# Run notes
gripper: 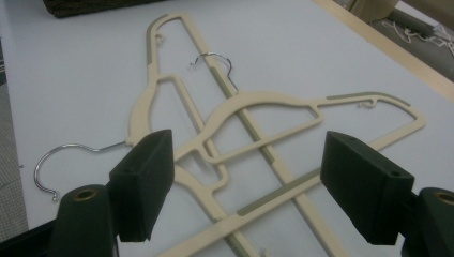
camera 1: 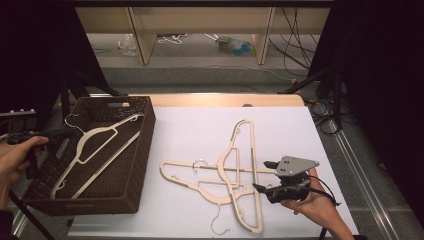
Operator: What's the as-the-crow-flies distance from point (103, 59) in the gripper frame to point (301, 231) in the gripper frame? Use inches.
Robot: approximately 11.6 inches
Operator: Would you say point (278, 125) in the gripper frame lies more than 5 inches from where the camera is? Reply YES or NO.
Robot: YES
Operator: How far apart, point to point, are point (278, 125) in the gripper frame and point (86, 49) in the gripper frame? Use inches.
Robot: approximately 10.3 inches
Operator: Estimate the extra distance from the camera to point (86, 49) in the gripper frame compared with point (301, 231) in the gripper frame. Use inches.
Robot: approximately 3.9 inches
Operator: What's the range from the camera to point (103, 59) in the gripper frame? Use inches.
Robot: approximately 11.4 inches
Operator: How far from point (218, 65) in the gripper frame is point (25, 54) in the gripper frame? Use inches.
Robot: approximately 9.2 inches
